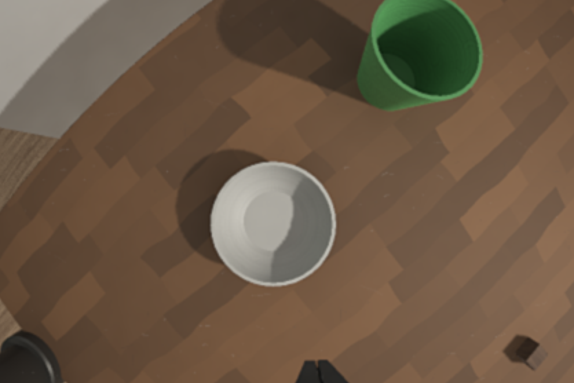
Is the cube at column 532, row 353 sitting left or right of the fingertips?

right

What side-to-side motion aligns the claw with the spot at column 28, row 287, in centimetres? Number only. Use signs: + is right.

-31.8

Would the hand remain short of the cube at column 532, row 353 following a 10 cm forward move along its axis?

Yes

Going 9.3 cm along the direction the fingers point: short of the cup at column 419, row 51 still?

Yes

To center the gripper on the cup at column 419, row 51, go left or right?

right

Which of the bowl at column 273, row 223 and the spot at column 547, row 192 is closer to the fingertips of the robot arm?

bowl at column 273, row 223

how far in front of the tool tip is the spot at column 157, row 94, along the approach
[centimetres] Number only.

23.9

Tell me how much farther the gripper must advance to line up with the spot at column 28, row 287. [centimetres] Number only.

22.7

